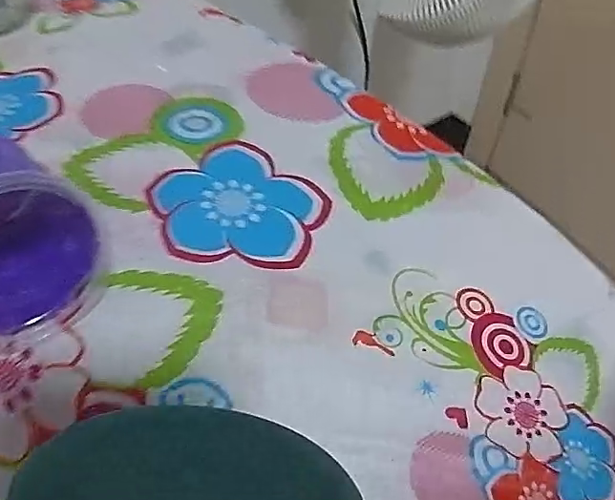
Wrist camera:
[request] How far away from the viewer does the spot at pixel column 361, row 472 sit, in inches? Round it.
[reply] 8in, roughly.
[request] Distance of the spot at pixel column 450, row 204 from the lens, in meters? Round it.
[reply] 0.29m from the camera.
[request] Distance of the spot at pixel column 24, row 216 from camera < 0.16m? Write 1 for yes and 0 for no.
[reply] 0
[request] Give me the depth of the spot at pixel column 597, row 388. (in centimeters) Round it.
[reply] Depth: 23cm.
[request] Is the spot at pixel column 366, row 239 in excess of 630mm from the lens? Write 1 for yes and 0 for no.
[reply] 0
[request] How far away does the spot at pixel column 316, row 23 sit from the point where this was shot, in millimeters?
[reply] Looks like 863mm.
